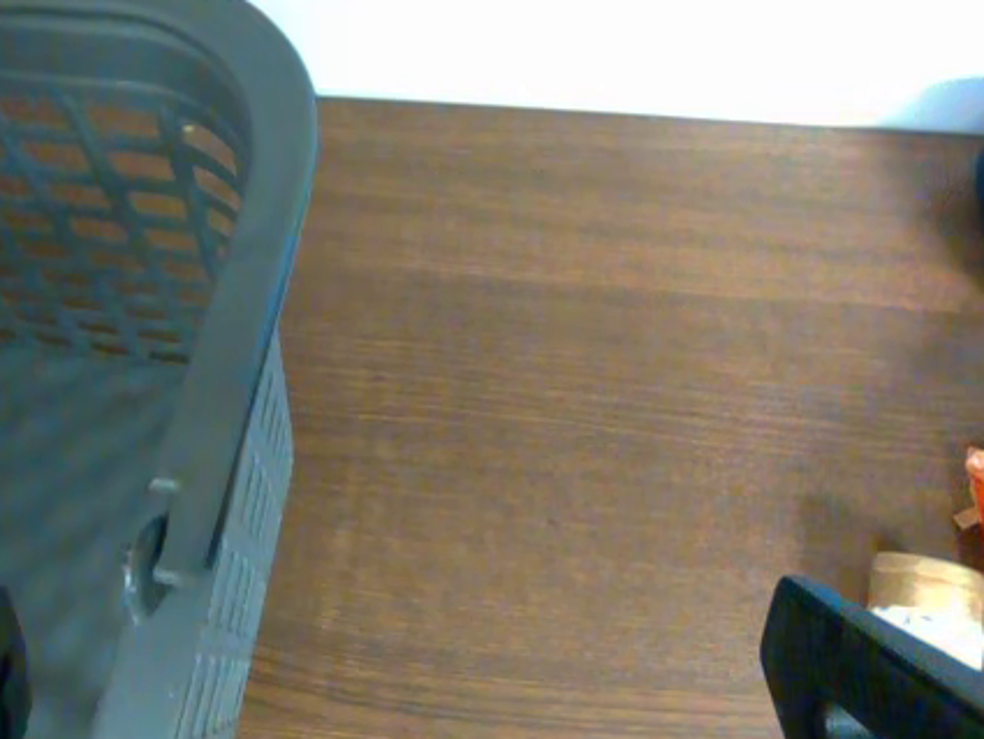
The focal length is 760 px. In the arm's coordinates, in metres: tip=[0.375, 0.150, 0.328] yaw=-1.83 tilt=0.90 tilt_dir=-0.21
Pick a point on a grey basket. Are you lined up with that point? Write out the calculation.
Grey basket: at (38, 91)
Where the gripper would land if lowered straight down: (426, 696)
Error right in the picture ~ -0.127 m
Error up in the picture ~ 0.178 m
Picture right, in the arm's axes = (cos(yaw), sin(yaw)) = (cos(-1.83), sin(-1.83)) = (-0.256, -0.967)
Picture up, in the arm's axes = (-sin(yaw), cos(yaw)) = (0.967, -0.256)
Move = error right * picture right + error up * picture up = -0.127 * (-0.256, -0.967) + 0.178 * (0.967, -0.256) = (0.205, 0.077) m
Target = tip + move = (0.375, 0.150) + (0.205, 0.077) = (0.580, 0.227) m
Length of the move = sqrt(0.205**2 + 0.077**2) = 0.219 m
Lined up (within 0.02 m)? 0.219 >= 0.02, so no
